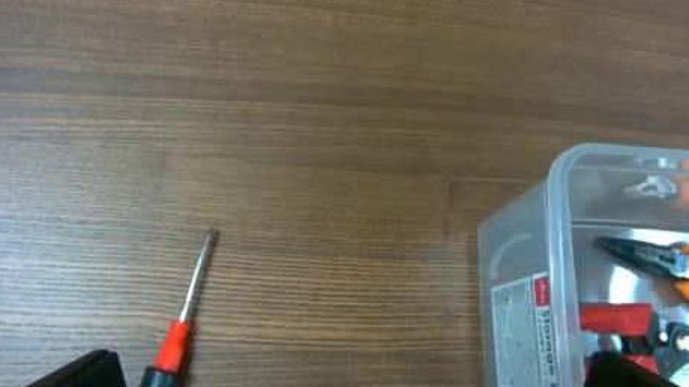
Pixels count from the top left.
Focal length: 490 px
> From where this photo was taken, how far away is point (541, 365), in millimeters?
200 millimeters
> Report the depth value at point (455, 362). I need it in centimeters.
26.8 centimeters
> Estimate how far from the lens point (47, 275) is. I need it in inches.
9.6 inches
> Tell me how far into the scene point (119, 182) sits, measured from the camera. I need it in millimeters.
264 millimeters
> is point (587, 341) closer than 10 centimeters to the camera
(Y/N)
N
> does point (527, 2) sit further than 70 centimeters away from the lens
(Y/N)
N
